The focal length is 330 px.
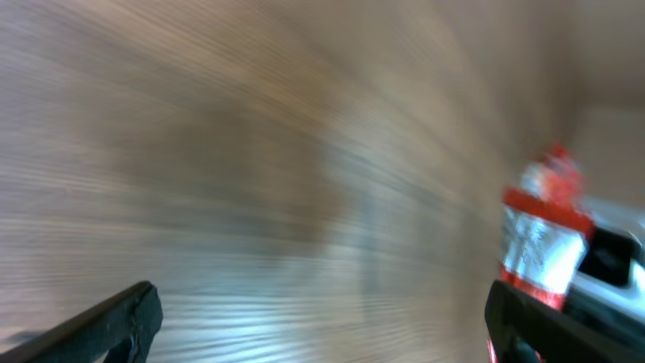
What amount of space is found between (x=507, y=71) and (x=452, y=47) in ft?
0.530

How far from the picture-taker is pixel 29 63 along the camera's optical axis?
0.125 metres

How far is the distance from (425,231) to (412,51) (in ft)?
0.685

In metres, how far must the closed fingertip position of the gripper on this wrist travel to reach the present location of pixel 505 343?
0.051

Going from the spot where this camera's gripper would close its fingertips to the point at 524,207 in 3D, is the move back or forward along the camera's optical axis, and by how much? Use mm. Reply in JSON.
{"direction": "forward", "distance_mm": 26}

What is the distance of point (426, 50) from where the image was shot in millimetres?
302

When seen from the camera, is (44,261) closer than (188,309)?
Yes

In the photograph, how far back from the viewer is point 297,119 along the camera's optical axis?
22.0cm

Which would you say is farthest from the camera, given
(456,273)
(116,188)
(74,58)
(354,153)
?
(456,273)

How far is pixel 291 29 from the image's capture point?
200mm

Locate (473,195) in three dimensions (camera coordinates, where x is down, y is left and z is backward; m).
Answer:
(0.018, -0.216, -0.469)

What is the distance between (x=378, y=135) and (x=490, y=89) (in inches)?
8.96

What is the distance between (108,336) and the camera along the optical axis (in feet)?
0.241

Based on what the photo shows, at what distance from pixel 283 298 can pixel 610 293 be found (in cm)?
21.2

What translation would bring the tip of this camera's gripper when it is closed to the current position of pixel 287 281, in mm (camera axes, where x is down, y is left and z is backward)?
(43, 26, -157)

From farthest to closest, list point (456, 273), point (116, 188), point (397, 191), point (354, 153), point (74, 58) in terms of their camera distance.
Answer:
point (456, 273) > point (397, 191) > point (354, 153) > point (116, 188) > point (74, 58)

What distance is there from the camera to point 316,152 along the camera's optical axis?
0.239 m

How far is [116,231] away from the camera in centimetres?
16.0

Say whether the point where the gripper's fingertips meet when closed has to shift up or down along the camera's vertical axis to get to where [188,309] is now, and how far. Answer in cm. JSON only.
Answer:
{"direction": "down", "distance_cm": 4.4}

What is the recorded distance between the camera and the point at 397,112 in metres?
0.294

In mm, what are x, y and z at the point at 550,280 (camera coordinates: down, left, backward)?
(35, -80, -114)

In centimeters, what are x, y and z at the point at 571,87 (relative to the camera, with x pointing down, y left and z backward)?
(-20.4, -53.3, -69.2)

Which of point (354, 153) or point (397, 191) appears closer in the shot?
point (354, 153)

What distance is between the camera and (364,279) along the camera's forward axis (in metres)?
0.326

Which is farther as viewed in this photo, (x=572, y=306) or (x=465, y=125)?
(x=465, y=125)

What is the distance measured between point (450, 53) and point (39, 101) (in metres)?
0.332

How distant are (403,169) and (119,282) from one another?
0.251 meters
